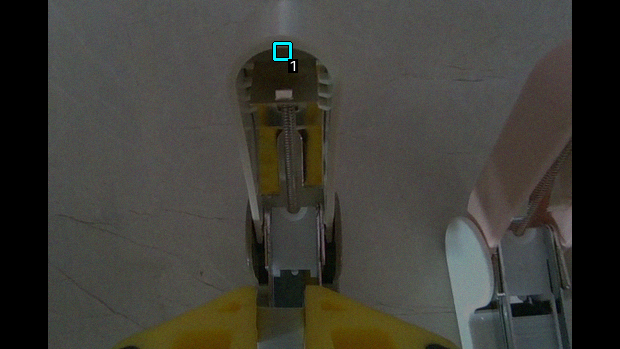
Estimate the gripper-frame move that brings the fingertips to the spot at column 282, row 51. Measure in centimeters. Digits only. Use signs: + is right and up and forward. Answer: [+0.0, +6.3, +0.2]
